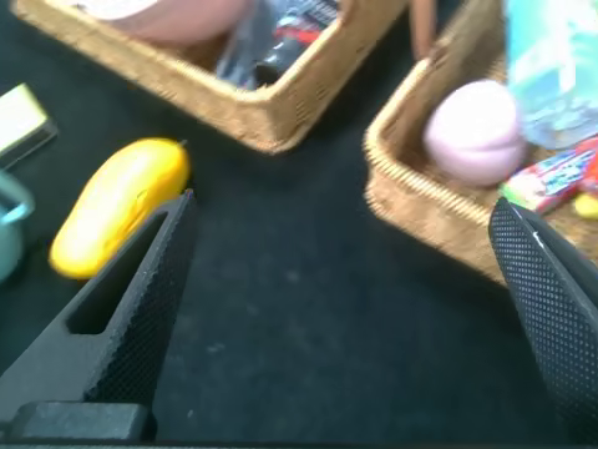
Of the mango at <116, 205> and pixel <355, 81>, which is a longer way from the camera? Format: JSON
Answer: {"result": "pixel <355, 81>"}
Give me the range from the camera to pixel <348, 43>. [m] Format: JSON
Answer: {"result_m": 0.316}
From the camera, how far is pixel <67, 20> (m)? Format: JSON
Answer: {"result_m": 0.372}
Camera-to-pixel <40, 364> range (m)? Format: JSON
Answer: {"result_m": 0.074}
